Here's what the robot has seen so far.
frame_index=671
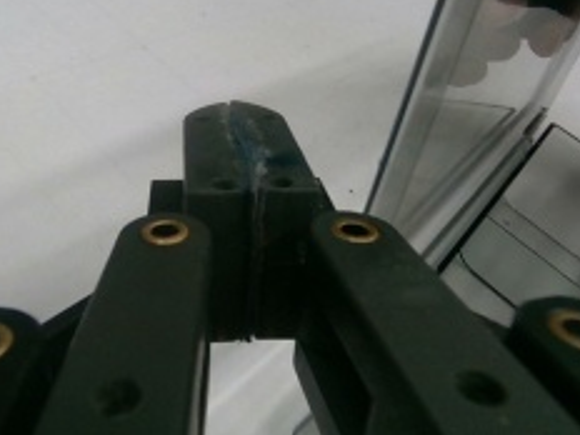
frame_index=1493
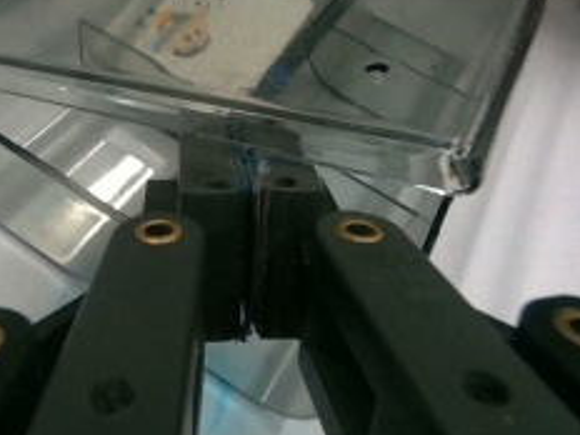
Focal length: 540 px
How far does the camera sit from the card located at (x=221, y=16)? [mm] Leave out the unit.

181

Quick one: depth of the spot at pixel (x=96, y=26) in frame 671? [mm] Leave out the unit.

242

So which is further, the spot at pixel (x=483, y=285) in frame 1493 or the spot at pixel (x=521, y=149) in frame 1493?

spot at pixel (x=521, y=149) in frame 1493

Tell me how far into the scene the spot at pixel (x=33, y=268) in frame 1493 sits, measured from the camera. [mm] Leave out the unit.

142

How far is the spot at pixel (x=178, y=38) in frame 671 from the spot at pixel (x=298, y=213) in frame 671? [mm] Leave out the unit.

204

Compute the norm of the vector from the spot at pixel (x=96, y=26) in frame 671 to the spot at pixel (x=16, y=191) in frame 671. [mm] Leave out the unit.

110

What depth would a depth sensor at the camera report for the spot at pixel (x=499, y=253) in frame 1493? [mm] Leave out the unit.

194

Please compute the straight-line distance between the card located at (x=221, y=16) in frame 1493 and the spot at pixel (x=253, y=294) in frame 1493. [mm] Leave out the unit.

127

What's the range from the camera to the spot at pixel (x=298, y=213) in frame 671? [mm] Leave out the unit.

88

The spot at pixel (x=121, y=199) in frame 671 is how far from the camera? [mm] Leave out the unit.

186

